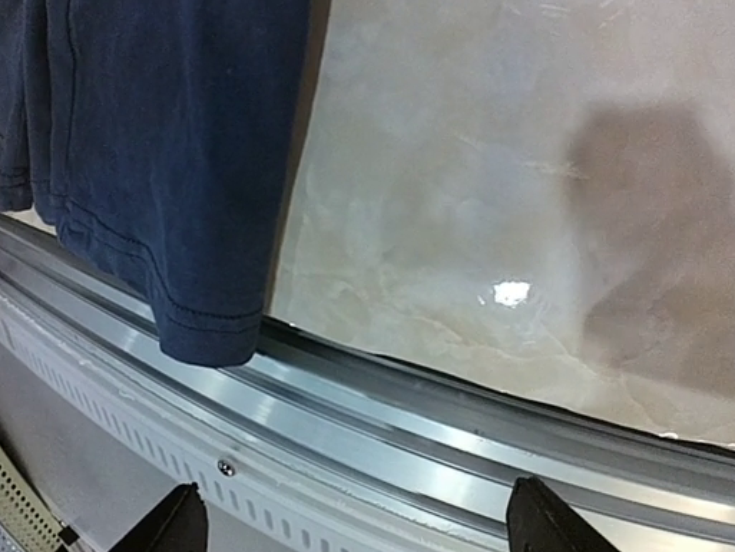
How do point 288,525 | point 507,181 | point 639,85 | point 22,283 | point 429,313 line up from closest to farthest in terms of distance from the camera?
point 639,85 → point 507,181 → point 429,313 → point 288,525 → point 22,283

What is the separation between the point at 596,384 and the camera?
122 millimetres

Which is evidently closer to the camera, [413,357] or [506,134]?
[506,134]

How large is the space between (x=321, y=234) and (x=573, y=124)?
0.078m

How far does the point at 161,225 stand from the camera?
15.5cm

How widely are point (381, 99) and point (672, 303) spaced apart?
9.0 cm

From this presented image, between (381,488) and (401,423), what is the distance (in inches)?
1.47

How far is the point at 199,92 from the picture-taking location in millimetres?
124

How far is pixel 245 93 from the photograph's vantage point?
4.83 inches

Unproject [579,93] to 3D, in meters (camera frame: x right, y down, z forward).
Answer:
(0.048, -0.040, 0.097)

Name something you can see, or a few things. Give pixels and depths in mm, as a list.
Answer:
- rail [364, 419]: 167 mm

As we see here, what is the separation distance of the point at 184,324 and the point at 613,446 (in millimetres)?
141

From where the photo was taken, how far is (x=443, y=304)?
13.5cm

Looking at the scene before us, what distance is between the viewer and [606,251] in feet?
0.355

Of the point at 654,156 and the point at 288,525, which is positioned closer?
the point at 654,156

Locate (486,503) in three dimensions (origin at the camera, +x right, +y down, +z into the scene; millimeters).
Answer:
(42, 81, 157)

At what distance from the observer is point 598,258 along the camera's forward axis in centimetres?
11.0

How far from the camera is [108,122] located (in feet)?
0.531
